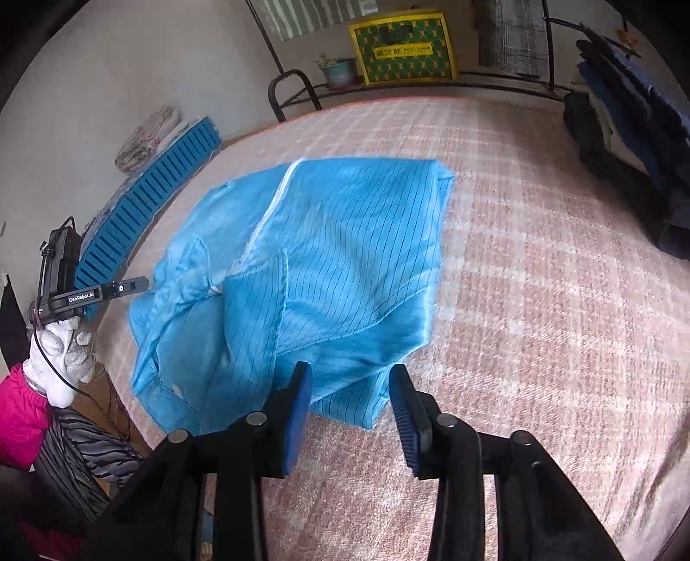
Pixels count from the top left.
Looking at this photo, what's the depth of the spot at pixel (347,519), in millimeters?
117 millimeters
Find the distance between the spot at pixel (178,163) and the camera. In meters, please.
1.442 meters
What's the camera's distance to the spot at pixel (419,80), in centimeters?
64.2 centimeters
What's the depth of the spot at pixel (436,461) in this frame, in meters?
0.064 meters
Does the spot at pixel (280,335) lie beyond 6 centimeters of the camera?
Yes
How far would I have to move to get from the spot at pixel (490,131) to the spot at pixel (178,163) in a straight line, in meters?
1.998 meters
